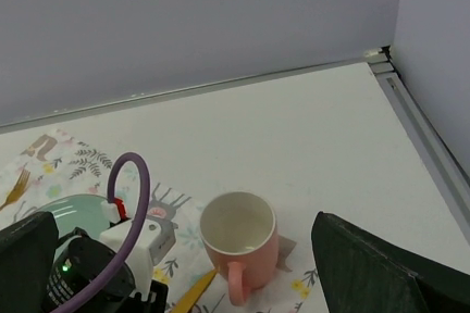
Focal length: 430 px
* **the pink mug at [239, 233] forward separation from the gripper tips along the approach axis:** 18.9 cm.
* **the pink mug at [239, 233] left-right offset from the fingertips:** 6.9 cm to the right.
